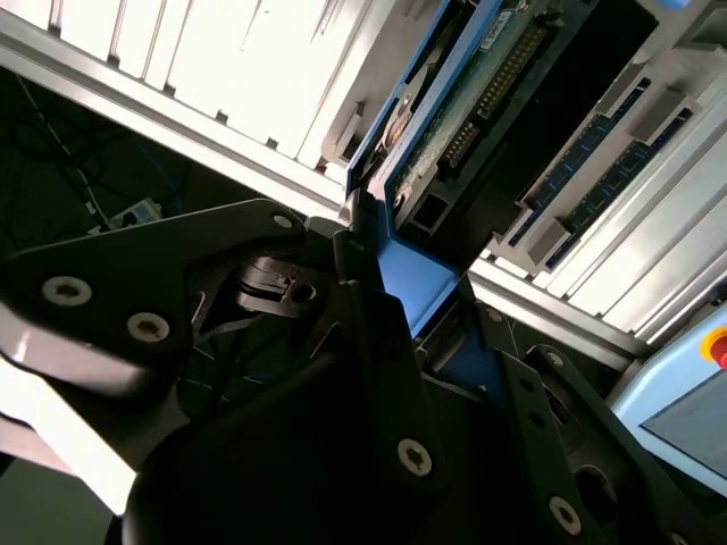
<question>Range to point 77,42?</question>
<answer>30.1 centimeters</answer>
<question>Which is the far one, point 379,92 or point 503,225?</question>
<answer>Point 379,92</answer>
<question>Relative to the camera, is point 272,207 nearer than point 577,341? (yes/no)</question>
<answer>Yes</answer>
